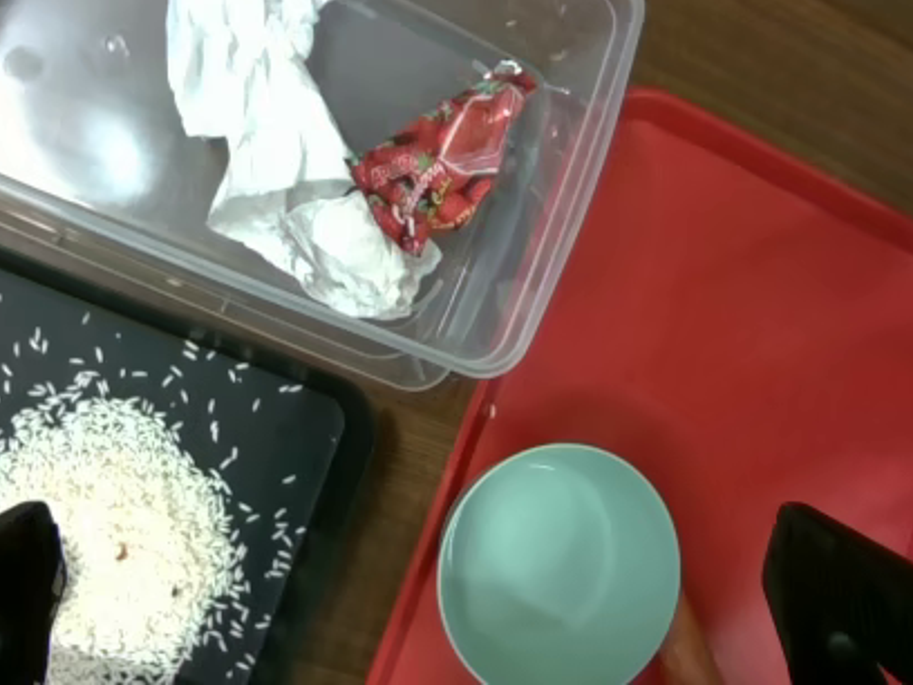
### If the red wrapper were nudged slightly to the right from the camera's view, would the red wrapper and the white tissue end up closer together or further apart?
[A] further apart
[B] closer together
A

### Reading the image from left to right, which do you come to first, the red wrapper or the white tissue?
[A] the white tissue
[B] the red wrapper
A

